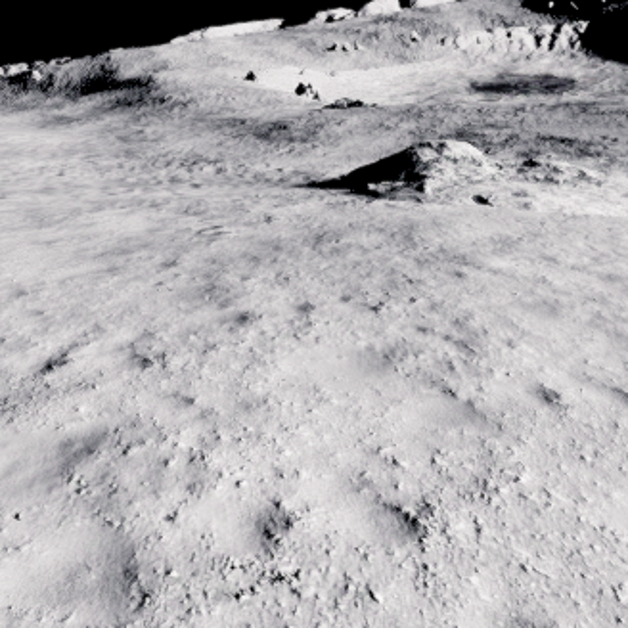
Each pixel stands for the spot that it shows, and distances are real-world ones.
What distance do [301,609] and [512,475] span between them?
8.70 feet

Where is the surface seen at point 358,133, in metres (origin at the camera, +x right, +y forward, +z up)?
(4.18, 65.63, 17.24)

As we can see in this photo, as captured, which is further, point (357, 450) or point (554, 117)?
point (554, 117)

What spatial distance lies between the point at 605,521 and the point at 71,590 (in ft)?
13.8

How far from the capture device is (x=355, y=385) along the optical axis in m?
7.08

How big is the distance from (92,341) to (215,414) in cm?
284

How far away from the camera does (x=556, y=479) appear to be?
18.2 ft

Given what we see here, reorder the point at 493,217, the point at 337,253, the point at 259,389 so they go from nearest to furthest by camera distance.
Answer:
the point at 259,389 < the point at 337,253 < the point at 493,217

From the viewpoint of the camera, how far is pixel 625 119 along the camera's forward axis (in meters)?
53.4

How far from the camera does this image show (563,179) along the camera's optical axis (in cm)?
3260

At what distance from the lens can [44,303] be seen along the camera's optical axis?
977cm

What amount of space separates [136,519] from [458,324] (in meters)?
6.42

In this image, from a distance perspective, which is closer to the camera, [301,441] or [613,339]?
[301,441]

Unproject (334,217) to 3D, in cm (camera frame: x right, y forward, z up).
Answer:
(58, 2091, 296)

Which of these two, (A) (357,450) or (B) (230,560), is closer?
(B) (230,560)

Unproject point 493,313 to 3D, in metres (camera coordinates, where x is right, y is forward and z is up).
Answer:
(2.87, 10.34, -0.06)

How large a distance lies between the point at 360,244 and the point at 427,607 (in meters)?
12.7

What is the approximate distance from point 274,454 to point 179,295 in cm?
562

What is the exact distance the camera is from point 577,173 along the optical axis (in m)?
33.3

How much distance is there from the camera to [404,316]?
9.87m

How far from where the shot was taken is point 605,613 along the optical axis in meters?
3.98

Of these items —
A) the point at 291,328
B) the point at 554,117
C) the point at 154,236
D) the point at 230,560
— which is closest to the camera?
the point at 230,560

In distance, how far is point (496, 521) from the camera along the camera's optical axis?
484 centimetres
